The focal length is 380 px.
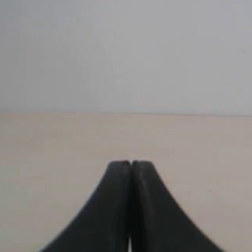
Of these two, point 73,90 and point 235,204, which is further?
point 73,90

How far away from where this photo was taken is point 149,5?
614 millimetres

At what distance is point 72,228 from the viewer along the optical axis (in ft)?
0.263

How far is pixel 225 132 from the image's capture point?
0.634 m

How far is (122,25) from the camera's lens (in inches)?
24.96

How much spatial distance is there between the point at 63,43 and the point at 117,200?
0.598 m

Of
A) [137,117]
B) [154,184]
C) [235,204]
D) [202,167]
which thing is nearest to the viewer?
[154,184]

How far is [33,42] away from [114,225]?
24.51 inches

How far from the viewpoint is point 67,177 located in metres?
0.527

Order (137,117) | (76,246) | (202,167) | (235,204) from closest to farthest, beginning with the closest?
(76,246)
(235,204)
(202,167)
(137,117)

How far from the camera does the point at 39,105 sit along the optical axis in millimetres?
715

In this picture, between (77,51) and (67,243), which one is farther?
(77,51)

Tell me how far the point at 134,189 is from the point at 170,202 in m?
0.011

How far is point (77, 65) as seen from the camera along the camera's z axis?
675 mm

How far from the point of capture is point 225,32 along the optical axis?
623 millimetres

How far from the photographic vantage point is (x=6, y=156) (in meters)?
0.581

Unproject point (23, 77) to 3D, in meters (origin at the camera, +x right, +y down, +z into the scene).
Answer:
(-0.187, -0.088, 0.694)

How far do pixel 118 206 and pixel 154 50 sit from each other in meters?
0.581

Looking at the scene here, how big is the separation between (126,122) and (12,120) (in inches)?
8.01

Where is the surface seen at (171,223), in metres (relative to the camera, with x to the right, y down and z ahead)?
(0.010, 0.020, 0.083)

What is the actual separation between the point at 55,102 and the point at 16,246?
0.335 m

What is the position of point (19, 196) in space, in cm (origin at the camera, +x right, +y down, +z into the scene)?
(-13.3, 8.8, 49.5)

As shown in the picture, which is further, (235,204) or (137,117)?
(137,117)
